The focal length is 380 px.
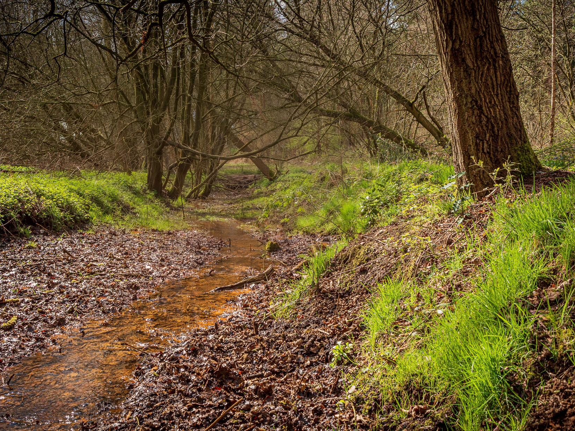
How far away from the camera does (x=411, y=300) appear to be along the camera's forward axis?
3.17 m

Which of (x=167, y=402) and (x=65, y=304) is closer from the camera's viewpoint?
(x=167, y=402)

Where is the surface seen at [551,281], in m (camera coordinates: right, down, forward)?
(1.68, 0.42, 2.49)

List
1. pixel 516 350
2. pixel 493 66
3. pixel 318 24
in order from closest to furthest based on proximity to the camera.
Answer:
pixel 516 350 → pixel 493 66 → pixel 318 24

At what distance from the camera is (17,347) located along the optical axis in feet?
11.4

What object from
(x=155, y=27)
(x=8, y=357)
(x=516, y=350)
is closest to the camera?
(x=516, y=350)

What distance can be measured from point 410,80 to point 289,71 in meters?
3.96

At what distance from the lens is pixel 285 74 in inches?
380

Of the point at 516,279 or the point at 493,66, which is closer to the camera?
the point at 516,279

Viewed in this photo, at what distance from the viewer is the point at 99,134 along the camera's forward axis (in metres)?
11.5

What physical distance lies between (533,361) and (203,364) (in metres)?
2.44

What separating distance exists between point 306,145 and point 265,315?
16105 mm

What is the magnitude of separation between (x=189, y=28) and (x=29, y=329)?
3.52 meters

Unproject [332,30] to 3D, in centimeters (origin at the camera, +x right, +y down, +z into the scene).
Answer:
(104, -429, 882)

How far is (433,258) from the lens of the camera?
363 centimetres

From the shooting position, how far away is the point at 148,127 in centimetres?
1137

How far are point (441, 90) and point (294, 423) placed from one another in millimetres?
9770

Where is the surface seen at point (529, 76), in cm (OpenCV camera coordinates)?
(669, -386, 1086)

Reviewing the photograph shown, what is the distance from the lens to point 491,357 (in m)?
2.14

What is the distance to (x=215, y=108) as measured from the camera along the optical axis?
43.6 ft

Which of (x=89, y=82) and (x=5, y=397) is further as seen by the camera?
(x=89, y=82)

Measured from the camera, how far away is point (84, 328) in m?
4.05

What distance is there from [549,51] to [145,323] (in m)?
11.8
